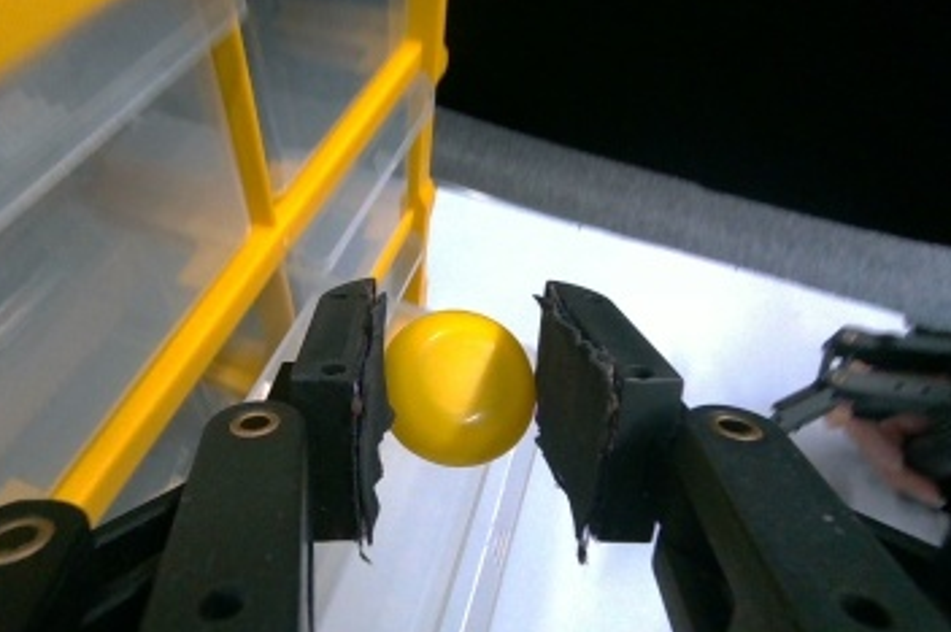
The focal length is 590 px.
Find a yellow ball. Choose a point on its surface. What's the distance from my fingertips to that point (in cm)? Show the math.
Where the fingertips would meet: at (455, 350), depth ~ 11.4 cm
Yellow ball: at (457, 371), depth ~ 8.9 cm
Ahead = object depth - fingertip depth = 8.9 - 11.4 = -2.5 cm
Right of the fingertips ~ -0.2 cm
Down from the fingertips ~ 0.2 cm
Distance = sqrt(ahead**2 + right**2 + down**2) = sqrt((-2.5)**2 + (-0.2)**2 + 0.2**2) = 2.5 cm
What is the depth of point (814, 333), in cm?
43.1
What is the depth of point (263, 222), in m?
0.175
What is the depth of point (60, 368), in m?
0.119
